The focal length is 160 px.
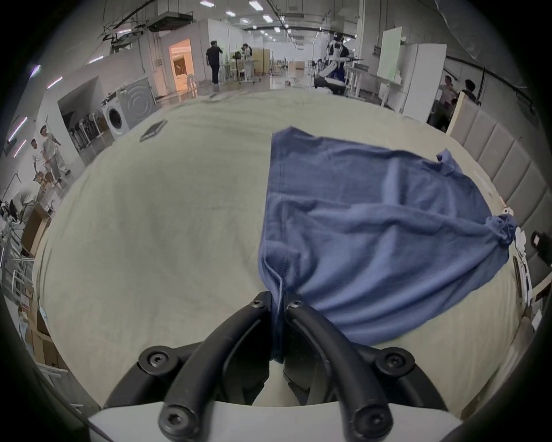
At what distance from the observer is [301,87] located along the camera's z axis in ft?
10.174

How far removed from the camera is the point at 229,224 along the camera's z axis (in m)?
0.175

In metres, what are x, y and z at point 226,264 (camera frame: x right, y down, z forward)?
(-0.047, 0.040, 0.148)

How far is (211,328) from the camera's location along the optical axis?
112 millimetres

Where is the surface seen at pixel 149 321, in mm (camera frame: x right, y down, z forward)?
(-122, 96, 107)

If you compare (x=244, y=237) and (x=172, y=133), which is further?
(x=172, y=133)

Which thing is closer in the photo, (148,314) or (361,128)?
(148,314)

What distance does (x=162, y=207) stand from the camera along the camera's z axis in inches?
7.55

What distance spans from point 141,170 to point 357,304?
418 mm

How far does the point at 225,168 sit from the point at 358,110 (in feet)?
1.928

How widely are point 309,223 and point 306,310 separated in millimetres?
97

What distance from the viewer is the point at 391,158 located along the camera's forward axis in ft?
0.841

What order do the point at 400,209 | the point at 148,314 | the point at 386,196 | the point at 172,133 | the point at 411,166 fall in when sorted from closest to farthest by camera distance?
the point at 148,314 → the point at 400,209 → the point at 386,196 → the point at 411,166 → the point at 172,133

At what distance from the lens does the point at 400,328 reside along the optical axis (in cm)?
9.7

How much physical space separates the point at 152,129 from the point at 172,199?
468 millimetres

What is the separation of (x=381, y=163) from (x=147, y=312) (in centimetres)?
39.8

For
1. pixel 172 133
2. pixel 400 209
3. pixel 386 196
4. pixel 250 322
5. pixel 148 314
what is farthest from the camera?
pixel 172 133

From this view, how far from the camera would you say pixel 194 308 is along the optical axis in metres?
0.121

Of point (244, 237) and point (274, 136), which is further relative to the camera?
point (274, 136)

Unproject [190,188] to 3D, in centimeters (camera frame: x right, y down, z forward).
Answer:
(-12.2, -4.7, 21.1)

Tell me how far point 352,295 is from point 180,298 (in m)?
0.152

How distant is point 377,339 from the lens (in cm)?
9.7

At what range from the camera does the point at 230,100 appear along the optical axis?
521 millimetres
